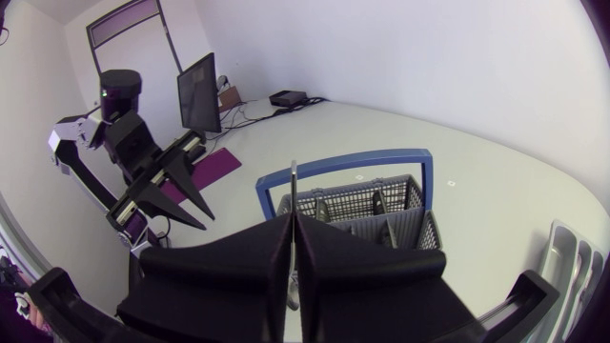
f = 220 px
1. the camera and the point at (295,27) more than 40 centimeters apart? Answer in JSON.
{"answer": true}
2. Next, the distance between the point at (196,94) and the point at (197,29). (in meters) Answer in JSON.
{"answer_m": 1.878}
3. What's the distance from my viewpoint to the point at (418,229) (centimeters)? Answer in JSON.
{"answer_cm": 27.6}
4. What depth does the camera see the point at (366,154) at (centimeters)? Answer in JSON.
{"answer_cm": 22.3}
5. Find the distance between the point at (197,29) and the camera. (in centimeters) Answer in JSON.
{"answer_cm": 218.6}
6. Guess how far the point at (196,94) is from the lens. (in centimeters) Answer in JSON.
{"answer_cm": 106.0}
